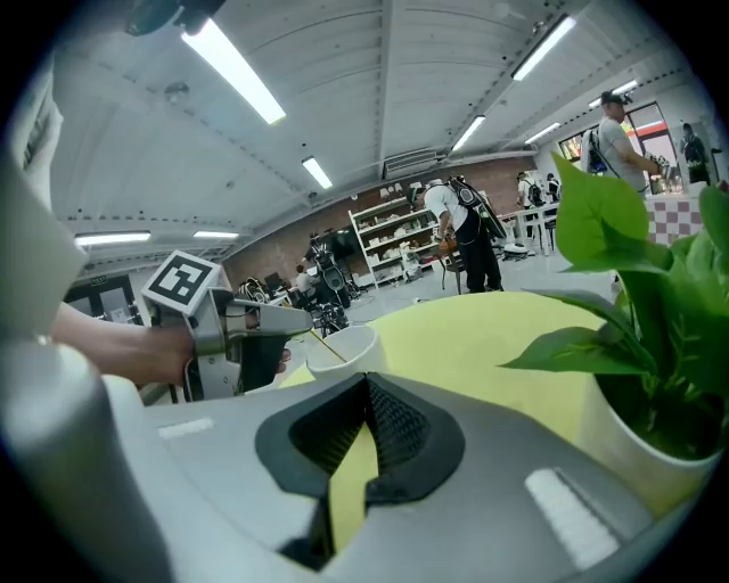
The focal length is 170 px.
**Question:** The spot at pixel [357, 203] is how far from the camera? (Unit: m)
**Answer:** 4.20

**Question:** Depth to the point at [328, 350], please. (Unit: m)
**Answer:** 0.23

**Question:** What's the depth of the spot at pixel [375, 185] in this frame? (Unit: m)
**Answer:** 4.06

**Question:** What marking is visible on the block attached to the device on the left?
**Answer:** A black-and-white square marker

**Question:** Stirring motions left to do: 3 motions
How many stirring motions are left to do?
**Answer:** 3 motions

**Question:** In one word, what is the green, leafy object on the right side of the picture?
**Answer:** Plant

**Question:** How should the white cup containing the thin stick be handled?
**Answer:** Grip it gently by its sides and keep it upright so that the stick does not fall out.

